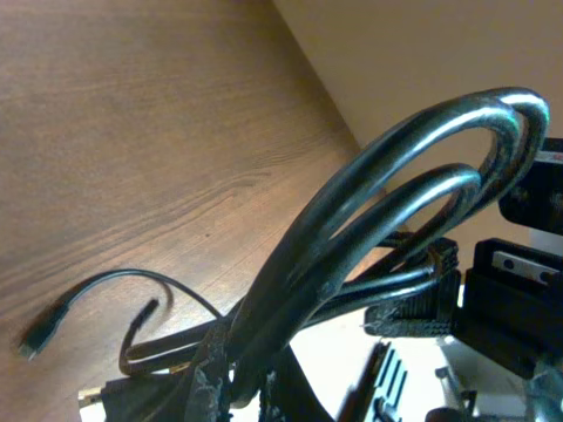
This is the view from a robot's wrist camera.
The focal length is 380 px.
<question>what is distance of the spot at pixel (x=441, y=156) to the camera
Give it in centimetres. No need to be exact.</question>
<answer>Roughly 81 centimetres.</answer>
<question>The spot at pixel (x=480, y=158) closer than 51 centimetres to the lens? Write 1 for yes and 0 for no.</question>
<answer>0</answer>
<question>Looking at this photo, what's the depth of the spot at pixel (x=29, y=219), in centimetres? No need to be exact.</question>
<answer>The depth is 30 centimetres.</answer>
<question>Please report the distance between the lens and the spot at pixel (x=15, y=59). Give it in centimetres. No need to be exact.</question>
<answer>That's 34 centimetres.</answer>
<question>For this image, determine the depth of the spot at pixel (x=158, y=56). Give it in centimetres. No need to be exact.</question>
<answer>I'd say 50 centimetres.</answer>
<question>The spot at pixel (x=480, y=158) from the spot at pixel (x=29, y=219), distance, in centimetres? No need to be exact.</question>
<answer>About 78 centimetres, straight-line.</answer>
